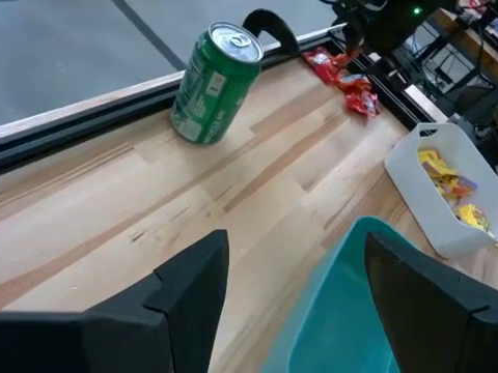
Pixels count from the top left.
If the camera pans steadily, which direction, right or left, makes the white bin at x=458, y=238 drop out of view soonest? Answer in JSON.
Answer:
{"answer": "left"}
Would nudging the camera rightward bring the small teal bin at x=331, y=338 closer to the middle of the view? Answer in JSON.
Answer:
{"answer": "yes"}
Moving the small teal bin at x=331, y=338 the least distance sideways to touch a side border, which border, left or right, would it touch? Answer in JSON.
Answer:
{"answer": "right"}
